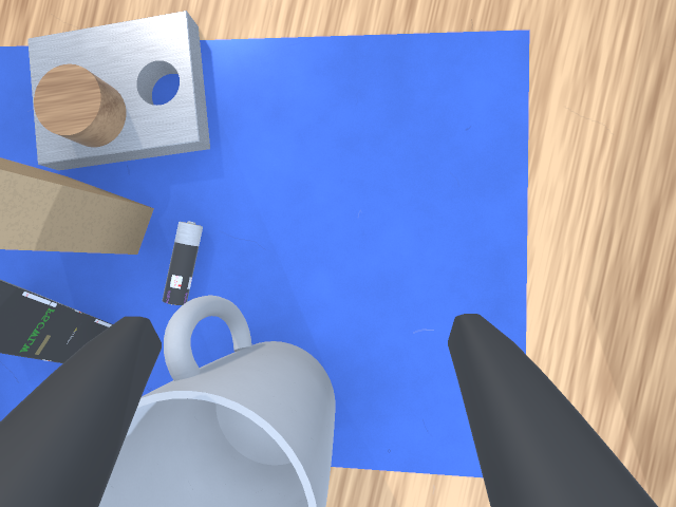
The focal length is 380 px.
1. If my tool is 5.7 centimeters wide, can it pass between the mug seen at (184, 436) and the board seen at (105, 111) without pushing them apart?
yes
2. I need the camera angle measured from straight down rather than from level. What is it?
6 deg
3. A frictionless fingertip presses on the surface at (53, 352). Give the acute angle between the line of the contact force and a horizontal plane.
0 deg
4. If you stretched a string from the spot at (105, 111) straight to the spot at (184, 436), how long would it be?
18.4 centimeters
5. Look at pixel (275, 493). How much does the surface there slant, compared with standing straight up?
4 deg
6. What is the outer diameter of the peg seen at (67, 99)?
4.0 centimeters
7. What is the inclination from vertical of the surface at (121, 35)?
90 deg
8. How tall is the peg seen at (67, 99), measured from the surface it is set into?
2.2 centimeters
